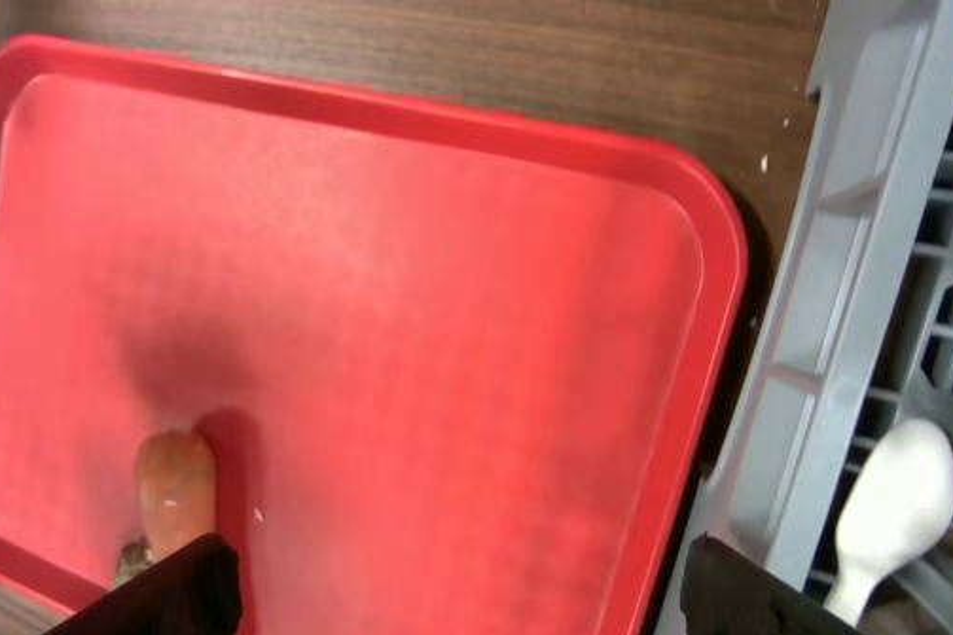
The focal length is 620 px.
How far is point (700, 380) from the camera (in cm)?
23.8
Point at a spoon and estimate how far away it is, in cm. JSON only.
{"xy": [895, 518], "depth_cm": 18.4}
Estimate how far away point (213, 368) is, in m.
0.31
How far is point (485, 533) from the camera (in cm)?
27.7
